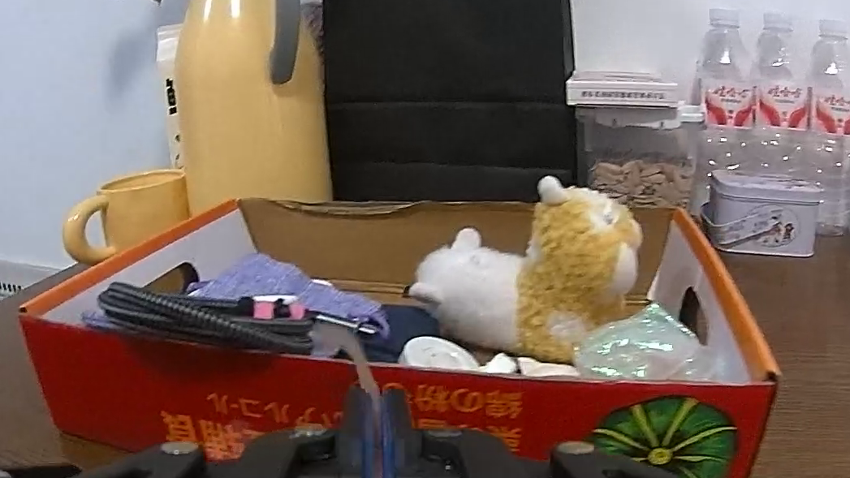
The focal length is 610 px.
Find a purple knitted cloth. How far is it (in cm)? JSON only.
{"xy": [258, 273], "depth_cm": 33.8}
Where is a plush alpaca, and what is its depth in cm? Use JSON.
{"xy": [537, 303], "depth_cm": 30.3}
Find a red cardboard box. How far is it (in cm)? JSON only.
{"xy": [122, 390], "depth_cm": 25.0}
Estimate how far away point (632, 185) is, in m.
0.508
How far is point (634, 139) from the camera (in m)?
0.498
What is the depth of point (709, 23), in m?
0.520
